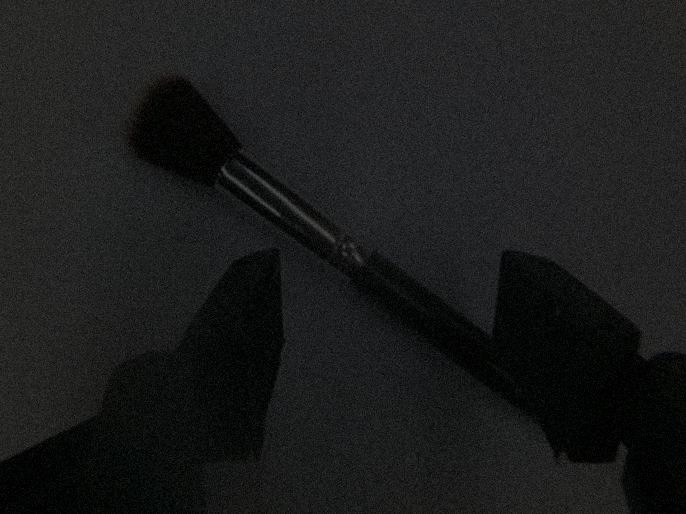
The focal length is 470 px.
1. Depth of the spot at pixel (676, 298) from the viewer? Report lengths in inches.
5.1 inches
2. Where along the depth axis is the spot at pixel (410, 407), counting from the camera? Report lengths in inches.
5.3 inches
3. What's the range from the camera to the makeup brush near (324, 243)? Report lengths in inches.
5.0 inches
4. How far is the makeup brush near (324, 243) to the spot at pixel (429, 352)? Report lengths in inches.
1.7 inches
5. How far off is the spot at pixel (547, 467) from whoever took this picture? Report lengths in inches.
5.2 inches
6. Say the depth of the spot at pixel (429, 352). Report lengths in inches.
5.3 inches
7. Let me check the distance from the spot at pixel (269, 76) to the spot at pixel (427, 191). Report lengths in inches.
2.3 inches
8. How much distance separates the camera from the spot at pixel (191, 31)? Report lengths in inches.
5.4 inches
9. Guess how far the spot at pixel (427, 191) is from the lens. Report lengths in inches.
5.3 inches
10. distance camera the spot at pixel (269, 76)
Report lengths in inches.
5.4 inches
